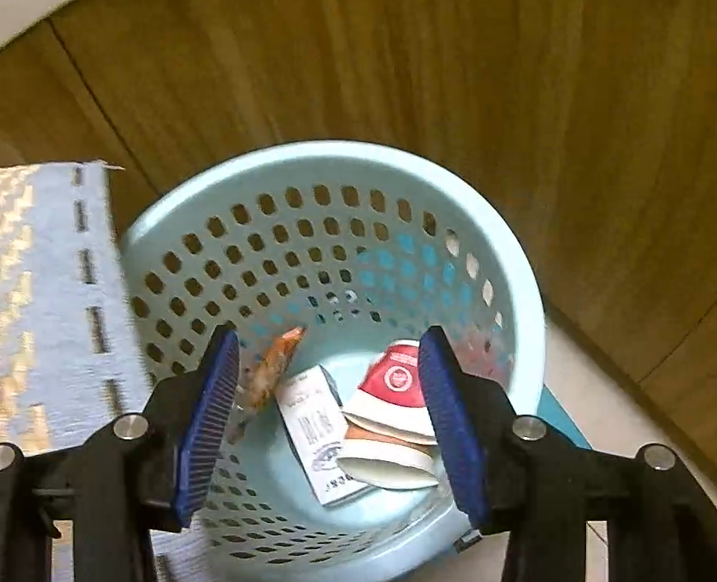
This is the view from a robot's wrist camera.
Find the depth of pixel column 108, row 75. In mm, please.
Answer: about 381 millimetres
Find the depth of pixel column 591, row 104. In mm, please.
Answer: about 446 millimetres
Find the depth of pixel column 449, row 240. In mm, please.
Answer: about 276 millimetres
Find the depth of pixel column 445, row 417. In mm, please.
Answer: about 98 millimetres
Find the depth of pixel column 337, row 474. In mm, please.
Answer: about 380 millimetres
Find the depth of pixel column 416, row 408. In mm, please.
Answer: about 348 millimetres
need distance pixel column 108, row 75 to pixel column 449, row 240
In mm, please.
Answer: about 376 millimetres
